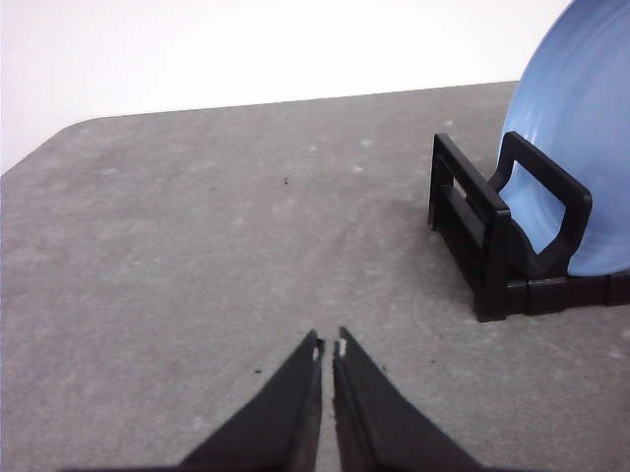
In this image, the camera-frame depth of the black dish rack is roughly 265 millimeters.
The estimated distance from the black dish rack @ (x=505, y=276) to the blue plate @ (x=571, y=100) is 160 millimeters.
